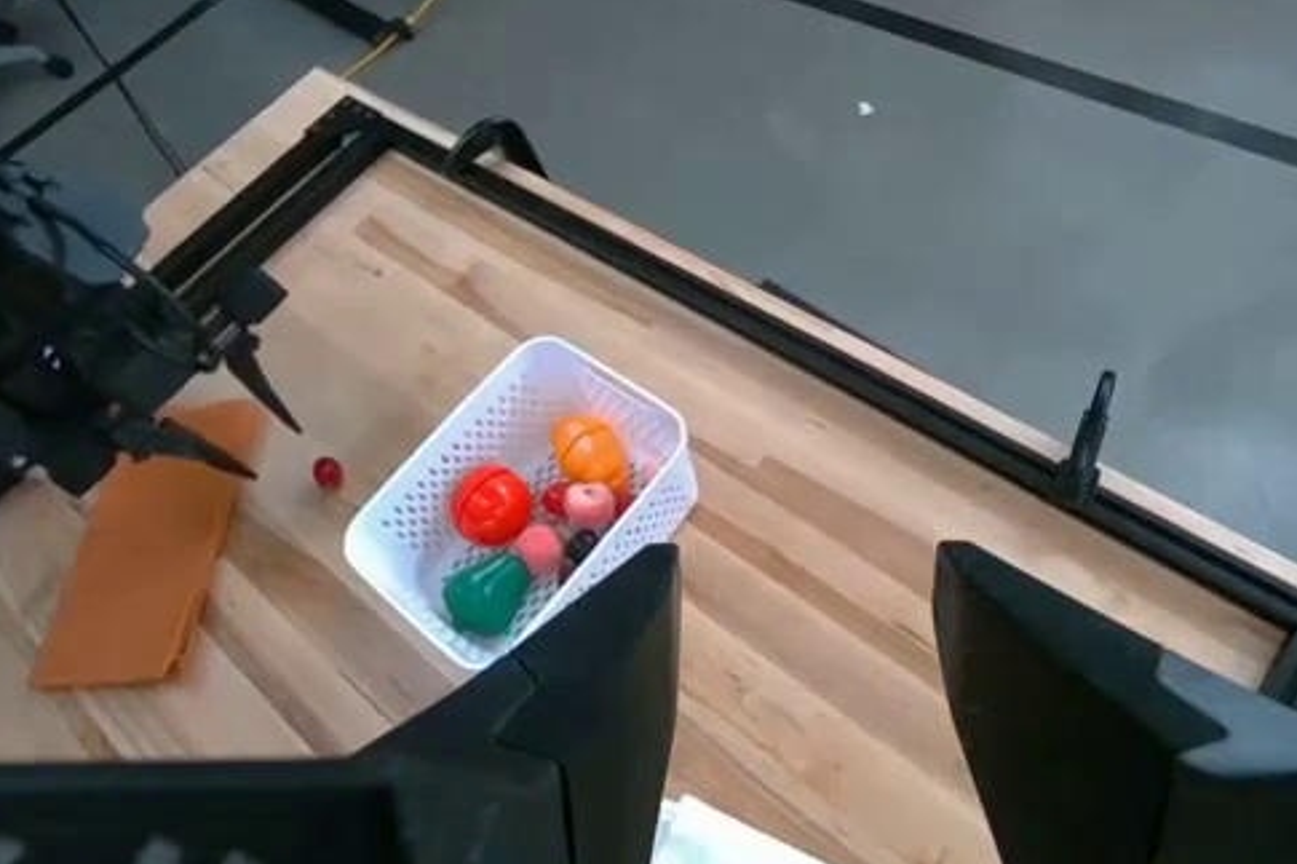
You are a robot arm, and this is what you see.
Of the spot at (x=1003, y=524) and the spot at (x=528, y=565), the spot at (x=528, y=565) is higher.
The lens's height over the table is 21.2 inches.
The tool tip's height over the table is 17.1 inches.
